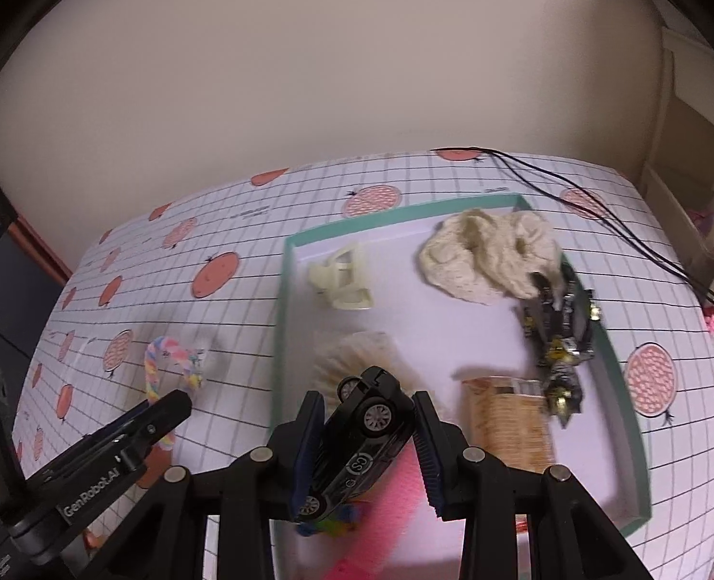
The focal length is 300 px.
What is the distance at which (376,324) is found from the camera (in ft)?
0.741

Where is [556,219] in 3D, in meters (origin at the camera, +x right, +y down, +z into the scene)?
(0.209, -0.080, 0.255)

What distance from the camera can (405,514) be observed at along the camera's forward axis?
120 mm

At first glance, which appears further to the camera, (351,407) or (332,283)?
(332,283)

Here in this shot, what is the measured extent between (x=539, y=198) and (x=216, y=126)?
496mm

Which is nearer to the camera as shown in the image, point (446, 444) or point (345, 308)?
point (446, 444)

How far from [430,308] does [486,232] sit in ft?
0.239

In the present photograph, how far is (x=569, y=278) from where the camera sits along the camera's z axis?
0.557ft

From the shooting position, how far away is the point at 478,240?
0.210 metres

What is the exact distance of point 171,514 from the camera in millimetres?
43

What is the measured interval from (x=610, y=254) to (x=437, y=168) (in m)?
0.231

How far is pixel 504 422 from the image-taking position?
129mm

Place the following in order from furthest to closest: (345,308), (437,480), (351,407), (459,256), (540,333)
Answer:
(345,308) > (459,256) > (540,333) > (351,407) > (437,480)

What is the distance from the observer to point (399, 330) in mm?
218

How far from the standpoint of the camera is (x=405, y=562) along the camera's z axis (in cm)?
11.8

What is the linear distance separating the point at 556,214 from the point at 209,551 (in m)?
0.451

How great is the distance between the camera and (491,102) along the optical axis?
1.081ft

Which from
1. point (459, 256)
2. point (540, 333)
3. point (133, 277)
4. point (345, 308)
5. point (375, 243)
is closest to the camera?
point (540, 333)

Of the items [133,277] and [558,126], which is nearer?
[558,126]

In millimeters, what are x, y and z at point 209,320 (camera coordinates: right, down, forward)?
(-154, 28, 280)

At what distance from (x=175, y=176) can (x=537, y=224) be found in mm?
612

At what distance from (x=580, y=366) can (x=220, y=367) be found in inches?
11.66

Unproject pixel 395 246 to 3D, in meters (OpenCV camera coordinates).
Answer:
(0.035, -0.041, 0.271)
